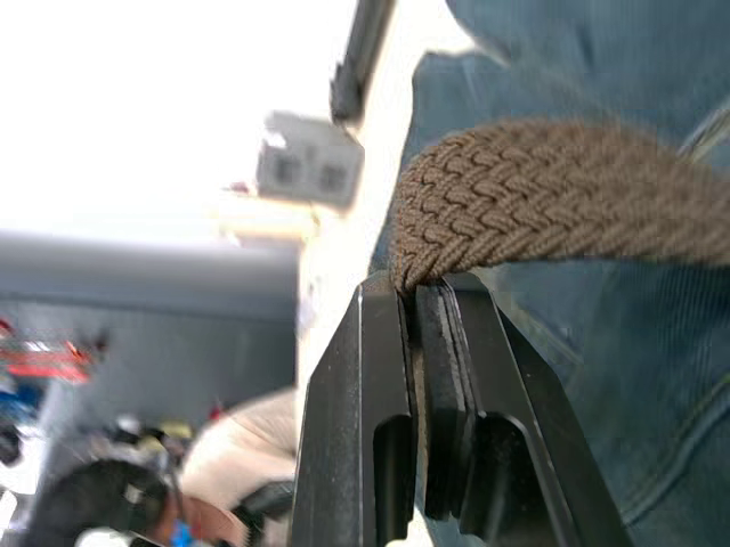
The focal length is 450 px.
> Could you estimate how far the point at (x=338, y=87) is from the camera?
Roughly 57.4 centimetres.
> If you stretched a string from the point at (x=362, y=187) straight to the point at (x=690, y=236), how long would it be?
Around 47.4 centimetres.
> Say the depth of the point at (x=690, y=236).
It's roughly 6.6 centimetres from the lens.
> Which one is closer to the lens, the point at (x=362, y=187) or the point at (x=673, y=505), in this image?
The point at (x=673, y=505) is closer to the camera.
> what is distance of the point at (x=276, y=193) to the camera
55.3 centimetres from the camera.
